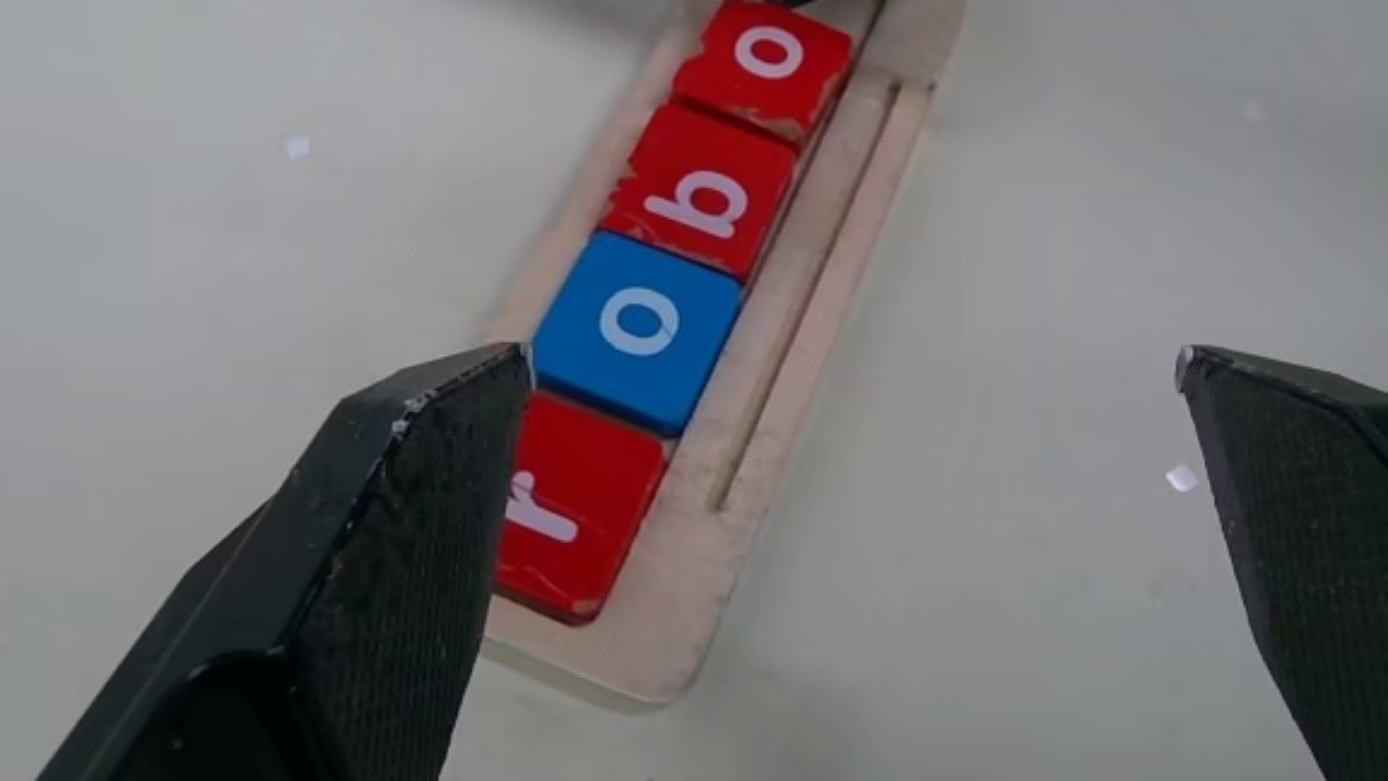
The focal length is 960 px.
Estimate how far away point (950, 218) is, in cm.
18.4
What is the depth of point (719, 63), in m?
0.195
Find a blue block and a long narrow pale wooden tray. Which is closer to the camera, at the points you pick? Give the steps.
Blue block: pixel (639, 319), depth ≈ 17.1 cm
Long narrow pale wooden tray: pixel (644, 644), depth ≈ 14.6 cm
Comparison: 14.6 < 17.1
Answer: long narrow pale wooden tray
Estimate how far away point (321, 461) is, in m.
0.068
